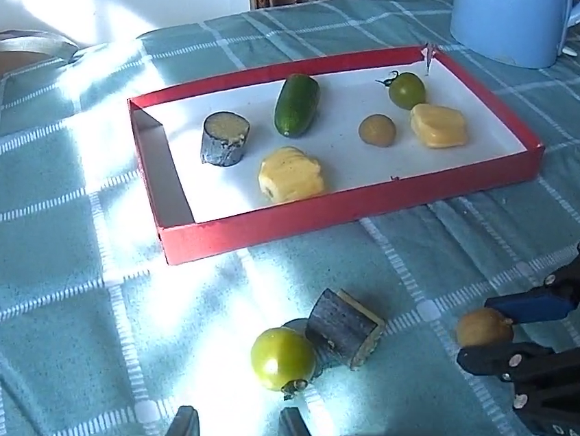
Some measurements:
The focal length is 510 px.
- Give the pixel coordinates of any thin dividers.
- The camera can't see the thin dividers from here.
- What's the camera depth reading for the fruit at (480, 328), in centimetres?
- 25.1 centimeters, roughly.
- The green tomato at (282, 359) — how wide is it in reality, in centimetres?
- roughly 3.6 centimeters
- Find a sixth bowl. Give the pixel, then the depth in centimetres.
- There isn't a sixth bowl in this view.
